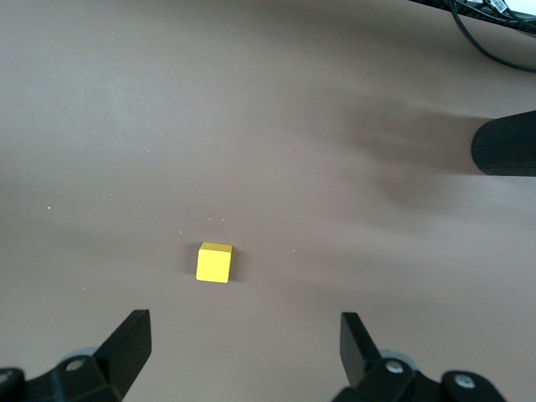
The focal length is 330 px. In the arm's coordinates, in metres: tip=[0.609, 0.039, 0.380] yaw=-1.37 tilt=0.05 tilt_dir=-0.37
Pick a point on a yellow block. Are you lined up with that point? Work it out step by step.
Yellow block: at (214, 255)
Where the gripper would land: (255, 220)
Gap right in the picture ~ -0.061 m
Gap up in the picture ~ -0.045 m
Picture right, in the arm's axes = (cos(yaw), sin(yaw)) = (cos(-1.37), sin(-1.37)) = (0.199, -0.980)
Picture up, in the arm's axes = (-sin(yaw), cos(yaw)) = (0.980, 0.199)
Move = gap right * picture right + gap up * picture up = -0.061 * (0.199, -0.980) + (-0.045) * (0.980, 0.199) = (-0.056, 0.051) m
Target = tip + move = (0.609, 0.039) + (-0.056, 0.051) = (0.553, 0.090) m
Length of the move = sqrt((-0.056)**2 + 0.051**2) = 0.076 m
Lined up (within 0.02 m)? 0.076 >= 0.02, so no
